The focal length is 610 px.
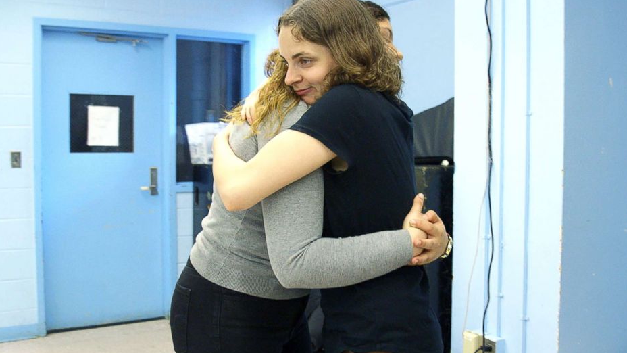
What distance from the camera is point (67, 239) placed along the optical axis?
4.08 m

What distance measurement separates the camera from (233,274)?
3.53 ft

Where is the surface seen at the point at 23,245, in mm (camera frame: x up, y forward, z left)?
(-439, 3907, 1853)

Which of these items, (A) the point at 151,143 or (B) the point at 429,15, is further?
(A) the point at 151,143

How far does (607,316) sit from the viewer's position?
1968 millimetres

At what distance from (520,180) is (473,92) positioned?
1.20 ft

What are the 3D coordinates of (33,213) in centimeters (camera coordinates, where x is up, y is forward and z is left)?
(-24, 392, 180)

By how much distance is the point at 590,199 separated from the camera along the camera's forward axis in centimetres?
190

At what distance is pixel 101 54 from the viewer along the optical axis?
4.11 metres

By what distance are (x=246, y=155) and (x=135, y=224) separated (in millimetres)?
3426

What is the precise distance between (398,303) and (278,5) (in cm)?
395

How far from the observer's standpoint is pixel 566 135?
1844mm

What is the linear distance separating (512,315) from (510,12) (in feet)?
3.28

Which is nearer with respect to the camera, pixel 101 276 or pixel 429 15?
pixel 429 15

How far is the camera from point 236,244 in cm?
108

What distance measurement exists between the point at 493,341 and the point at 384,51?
4.40 ft

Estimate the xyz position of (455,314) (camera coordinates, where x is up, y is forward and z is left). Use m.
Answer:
(-0.51, 2.23, -0.52)

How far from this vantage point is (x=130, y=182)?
4.24m

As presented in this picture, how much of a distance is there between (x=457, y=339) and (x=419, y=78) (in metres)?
1.41

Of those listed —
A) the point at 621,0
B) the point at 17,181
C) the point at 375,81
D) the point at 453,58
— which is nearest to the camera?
the point at 375,81

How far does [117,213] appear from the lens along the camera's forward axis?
4.22 metres

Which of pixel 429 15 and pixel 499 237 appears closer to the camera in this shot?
pixel 499 237

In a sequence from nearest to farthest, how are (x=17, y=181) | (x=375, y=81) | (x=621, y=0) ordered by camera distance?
(x=375, y=81)
(x=621, y=0)
(x=17, y=181)
